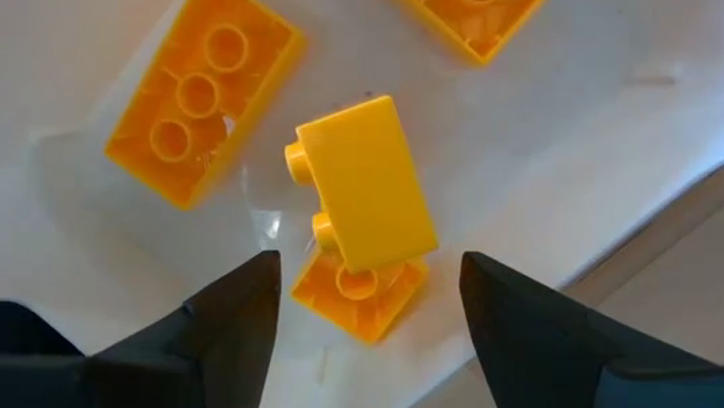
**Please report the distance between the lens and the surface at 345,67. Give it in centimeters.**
Roughly 14.7 cm from the viewpoint.

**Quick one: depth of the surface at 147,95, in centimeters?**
Looks like 13.0 cm.

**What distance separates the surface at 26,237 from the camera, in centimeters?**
The depth is 17.0 cm.

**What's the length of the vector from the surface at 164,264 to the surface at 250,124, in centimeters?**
Roughly 7.1 cm.

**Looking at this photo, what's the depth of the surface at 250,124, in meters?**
Roughly 0.141 m from the viewpoint.

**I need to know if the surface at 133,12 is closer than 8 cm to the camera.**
no

